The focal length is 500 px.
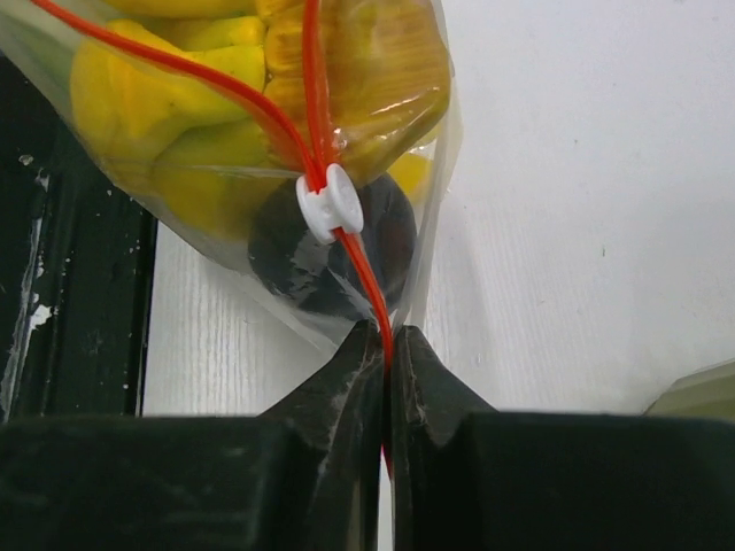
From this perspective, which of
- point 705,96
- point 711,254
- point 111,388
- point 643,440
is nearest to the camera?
point 643,440

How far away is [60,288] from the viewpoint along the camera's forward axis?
31.4 cm

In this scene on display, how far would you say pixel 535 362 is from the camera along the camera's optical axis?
31.3 centimetres

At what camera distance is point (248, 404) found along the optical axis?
0.975 ft

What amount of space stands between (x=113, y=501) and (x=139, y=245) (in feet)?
1.06

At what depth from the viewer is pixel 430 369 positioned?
10.3cm

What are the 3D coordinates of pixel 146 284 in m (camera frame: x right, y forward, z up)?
(-0.138, 0.318, -0.005)

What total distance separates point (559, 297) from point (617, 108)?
0.571ft

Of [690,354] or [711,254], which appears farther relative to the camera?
[711,254]

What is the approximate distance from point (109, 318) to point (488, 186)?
0.868 ft

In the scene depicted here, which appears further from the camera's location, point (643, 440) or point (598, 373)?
point (598, 373)

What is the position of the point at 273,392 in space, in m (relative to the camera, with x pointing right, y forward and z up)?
(-0.056, 0.300, -0.070)

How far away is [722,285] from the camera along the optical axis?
0.34 meters

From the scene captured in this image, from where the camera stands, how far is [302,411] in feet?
0.27

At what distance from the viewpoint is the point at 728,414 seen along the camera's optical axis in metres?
0.20

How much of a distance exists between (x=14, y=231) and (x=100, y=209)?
0.05 m

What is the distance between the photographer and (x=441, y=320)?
31.9cm
